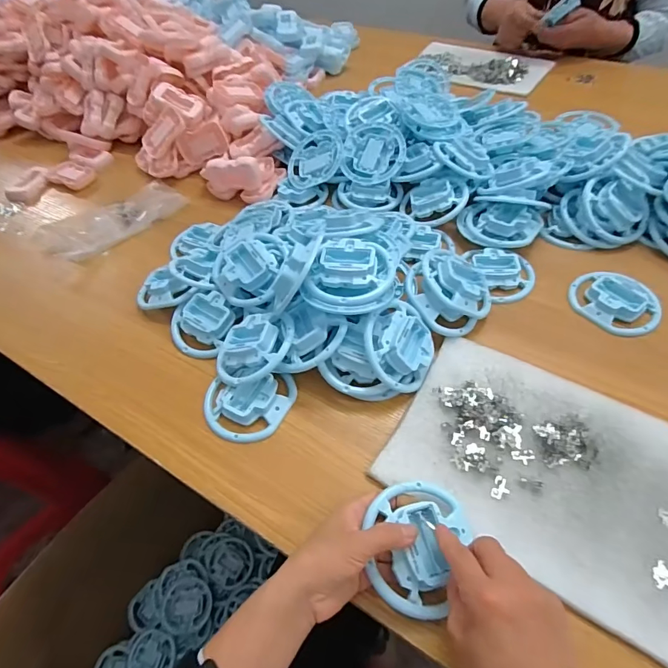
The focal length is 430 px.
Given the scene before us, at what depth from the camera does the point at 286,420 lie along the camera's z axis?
471 mm

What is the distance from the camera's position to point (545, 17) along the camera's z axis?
0.895 m

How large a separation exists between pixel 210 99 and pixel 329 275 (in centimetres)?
52.6

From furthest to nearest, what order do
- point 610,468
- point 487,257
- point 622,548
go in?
1. point 487,257
2. point 610,468
3. point 622,548

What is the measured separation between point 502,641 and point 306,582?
13.5 cm

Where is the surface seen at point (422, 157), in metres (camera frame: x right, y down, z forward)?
(0.134, -0.268, 0.645)

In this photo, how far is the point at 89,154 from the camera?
0.827 m

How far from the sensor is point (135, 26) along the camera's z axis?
0.833 metres

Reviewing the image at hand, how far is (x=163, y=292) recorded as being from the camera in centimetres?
56.0

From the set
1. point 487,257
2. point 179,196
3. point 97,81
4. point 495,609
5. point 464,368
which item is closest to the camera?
point 495,609

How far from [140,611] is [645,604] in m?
0.949

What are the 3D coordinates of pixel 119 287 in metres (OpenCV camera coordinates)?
(-0.315, -0.068, 0.624)

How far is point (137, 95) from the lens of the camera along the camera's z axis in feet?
2.623

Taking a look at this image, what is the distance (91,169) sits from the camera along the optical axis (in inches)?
31.84

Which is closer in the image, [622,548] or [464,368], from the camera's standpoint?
[622,548]

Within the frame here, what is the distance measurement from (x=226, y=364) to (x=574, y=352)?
413mm

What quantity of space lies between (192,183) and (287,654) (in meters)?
0.717

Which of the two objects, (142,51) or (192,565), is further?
(192,565)

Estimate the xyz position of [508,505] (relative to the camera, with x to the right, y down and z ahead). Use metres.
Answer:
(0.161, 0.159, 0.395)

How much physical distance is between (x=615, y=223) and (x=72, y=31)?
1.059m

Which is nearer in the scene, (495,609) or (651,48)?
(495,609)

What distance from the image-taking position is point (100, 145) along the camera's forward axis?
2.764ft

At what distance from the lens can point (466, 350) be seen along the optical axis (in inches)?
19.75
